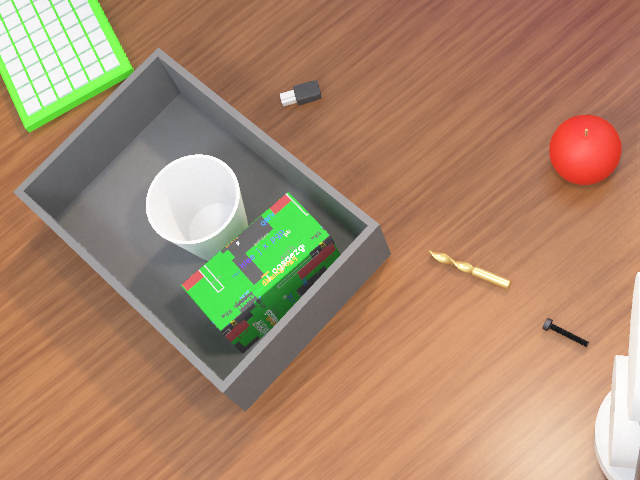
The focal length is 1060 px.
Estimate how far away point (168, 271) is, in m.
1.035
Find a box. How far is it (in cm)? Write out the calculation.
Pixel: (262, 272)
Endpoints: (211, 319), (319, 224)
Size in pixels = √((319 - 211)² + (319 - 224)²) = 144 px
Real size ≈ 12.7 cm
Distance from the camera = focal length · real size / size in pixels = 1060 · 12.7 / 144 = 93.5 cm
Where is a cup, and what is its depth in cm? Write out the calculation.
Pixel: (197, 205)
Endpoints: (165, 168), (230, 241)
Size in pixels = √((230 - 165)² + (241 - 168)²) = 98 px
Real size ≈ 9.2 cm
Distance from the camera = focal length · real size / size in pixels = 1060 · 9.2 / 98 = 99.5 cm
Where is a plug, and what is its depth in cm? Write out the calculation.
Pixel: (302, 94)
Endpoints: (281, 100), (319, 89)
Size in pixels = √((319 - 281)² + (100 - 89)²) = 40 px
Real size ≈ 4.1 cm
Distance from the camera = focal length · real size / size in pixels = 1060 · 4.1 / 40 = 108.7 cm
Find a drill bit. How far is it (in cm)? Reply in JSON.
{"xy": [473, 270], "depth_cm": 96.8}
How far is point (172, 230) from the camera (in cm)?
100.5
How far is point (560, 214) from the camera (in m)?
0.980
